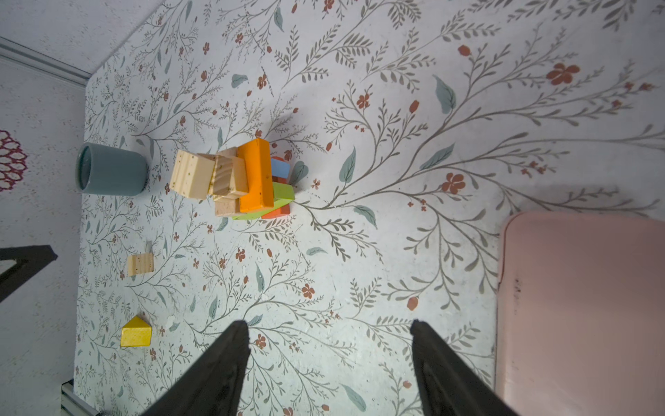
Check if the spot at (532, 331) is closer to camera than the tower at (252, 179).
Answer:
yes
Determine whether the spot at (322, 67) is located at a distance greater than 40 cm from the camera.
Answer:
no
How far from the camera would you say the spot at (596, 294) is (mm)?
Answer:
about 116 mm
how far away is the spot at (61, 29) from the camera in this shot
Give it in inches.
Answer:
about 20.1 in
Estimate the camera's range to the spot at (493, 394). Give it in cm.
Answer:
about 6.0 cm
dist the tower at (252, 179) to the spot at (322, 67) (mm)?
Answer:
about 136 mm
